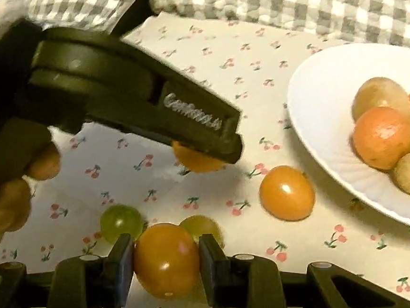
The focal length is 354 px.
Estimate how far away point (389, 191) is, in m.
0.187
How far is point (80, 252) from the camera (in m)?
0.220
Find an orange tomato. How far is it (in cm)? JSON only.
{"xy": [166, 261], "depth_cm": 12.7}
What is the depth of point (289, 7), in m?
0.370
